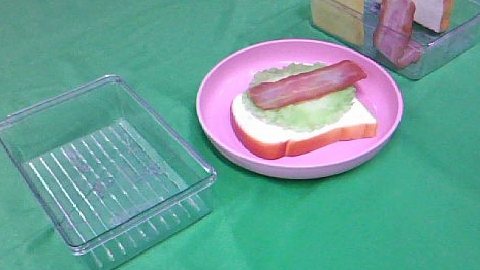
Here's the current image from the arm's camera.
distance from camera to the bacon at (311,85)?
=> 0.541 metres.
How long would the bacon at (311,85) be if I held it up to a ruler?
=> It's 0.129 metres long.
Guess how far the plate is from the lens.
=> I'd say 0.575 metres.
